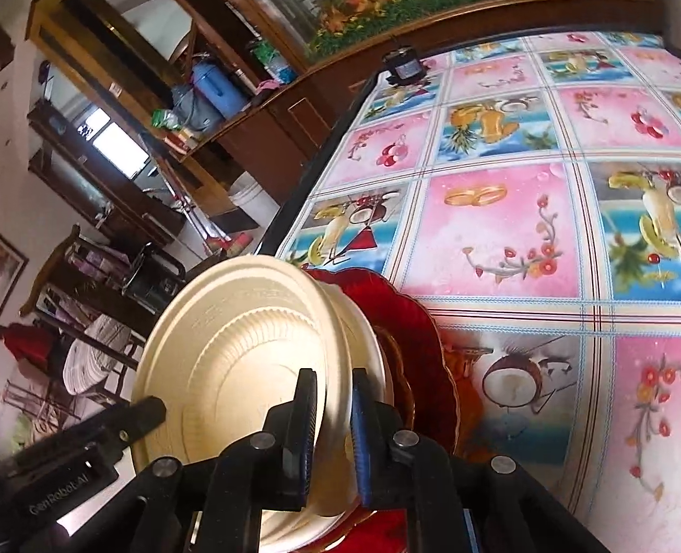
What's the distance to the table @ column 582, row 249 from the camera position (cm)? Number only. 16.3
How far into the scene is the surface at column 187, row 136, counting from the camera (cm)? Number only. 162.7
Give the pixel coordinates of the top cream bowl. column 237, row 369
